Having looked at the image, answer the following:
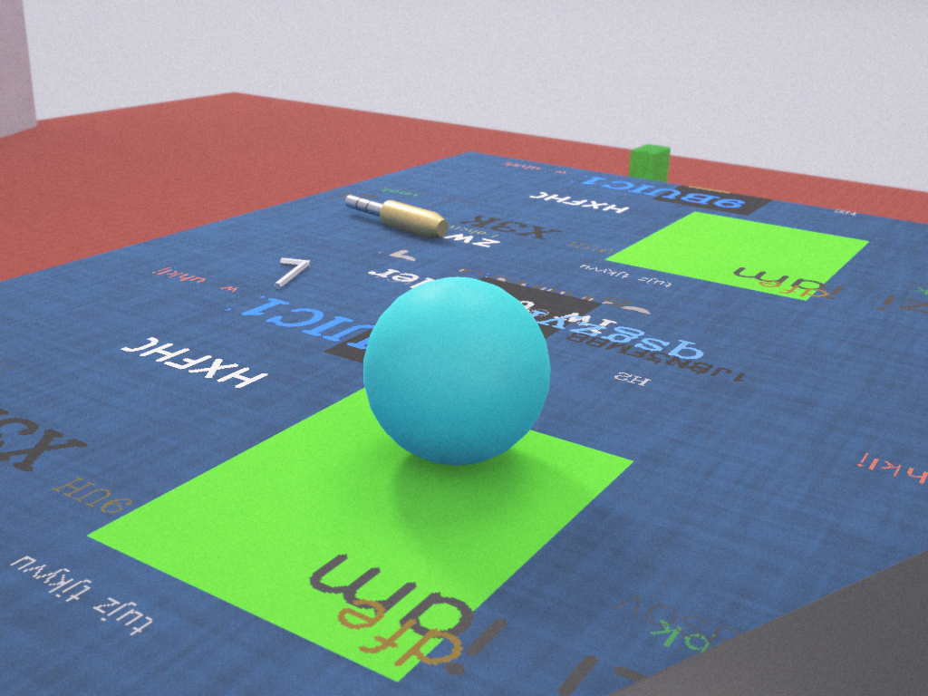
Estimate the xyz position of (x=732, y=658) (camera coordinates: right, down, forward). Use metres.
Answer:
(0.051, 0.059, 0.198)

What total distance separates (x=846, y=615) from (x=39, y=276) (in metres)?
0.33

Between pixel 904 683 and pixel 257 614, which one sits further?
pixel 257 614

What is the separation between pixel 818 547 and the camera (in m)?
0.25

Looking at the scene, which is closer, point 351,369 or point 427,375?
point 427,375

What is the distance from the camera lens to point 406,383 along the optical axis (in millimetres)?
258

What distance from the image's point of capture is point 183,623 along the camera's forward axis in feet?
0.70

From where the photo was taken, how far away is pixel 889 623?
0.21 metres

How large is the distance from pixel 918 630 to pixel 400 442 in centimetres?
12.8

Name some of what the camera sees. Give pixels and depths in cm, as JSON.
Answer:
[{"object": "hex key", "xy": [294, 273], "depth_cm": 42.6}, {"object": "ball", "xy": [457, 371], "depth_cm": 25.4}]

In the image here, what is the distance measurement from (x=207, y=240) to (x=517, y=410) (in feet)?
0.84

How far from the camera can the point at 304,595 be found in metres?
0.23

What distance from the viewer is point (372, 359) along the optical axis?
267mm

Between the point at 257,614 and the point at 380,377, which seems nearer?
the point at 257,614

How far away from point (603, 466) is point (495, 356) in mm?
51

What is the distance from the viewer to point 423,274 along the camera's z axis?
1.438 ft

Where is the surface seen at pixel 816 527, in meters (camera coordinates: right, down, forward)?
(0.087, 0.045, 0.259)

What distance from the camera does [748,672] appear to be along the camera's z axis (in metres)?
0.19
